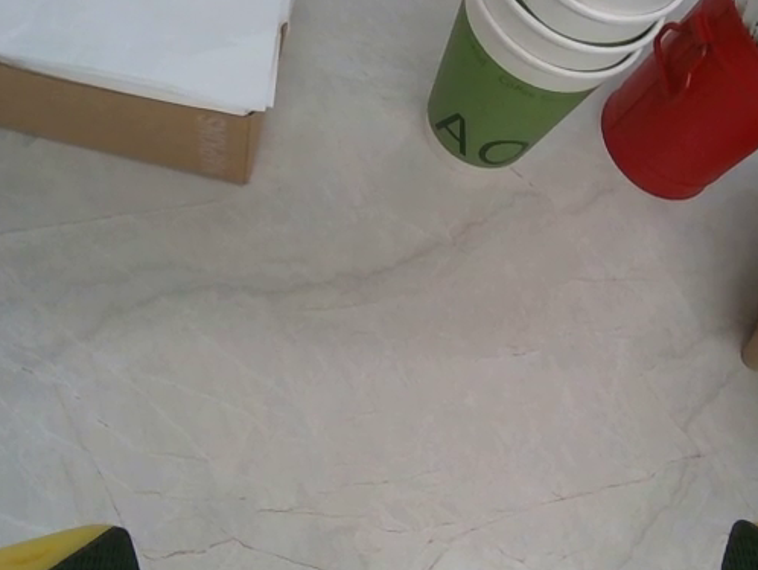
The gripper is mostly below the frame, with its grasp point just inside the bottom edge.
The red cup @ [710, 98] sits 320 millimetres from the gripper's fingertips.
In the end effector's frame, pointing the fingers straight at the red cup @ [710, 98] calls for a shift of 155 millimetres to the right and 44 millimetres up.
